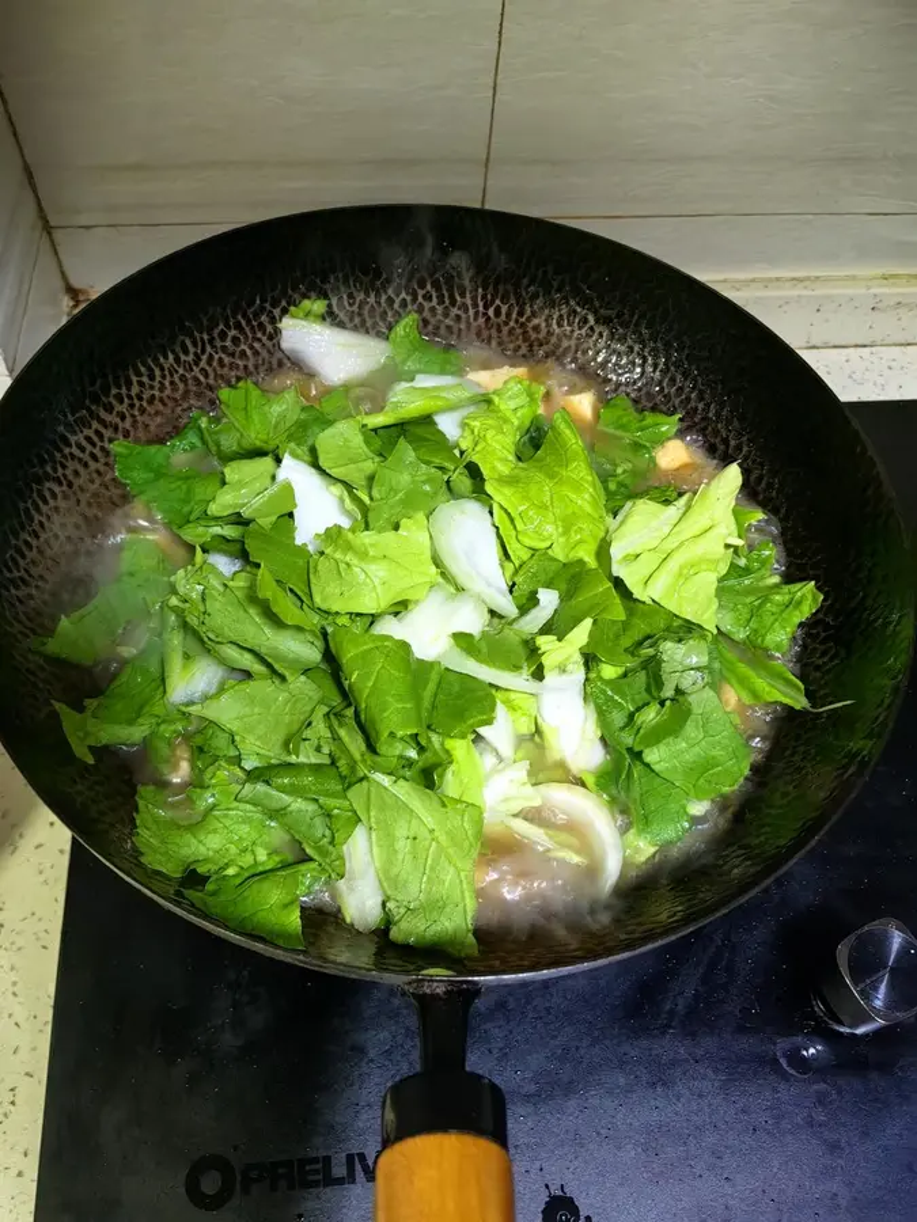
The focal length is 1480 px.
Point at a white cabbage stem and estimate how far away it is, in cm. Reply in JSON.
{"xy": [435, 622], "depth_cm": 53.2}
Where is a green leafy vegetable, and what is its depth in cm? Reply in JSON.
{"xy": [423, 861], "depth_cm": 49.5}
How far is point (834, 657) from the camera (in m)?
0.563
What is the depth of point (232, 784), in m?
0.518
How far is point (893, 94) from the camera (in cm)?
66.3
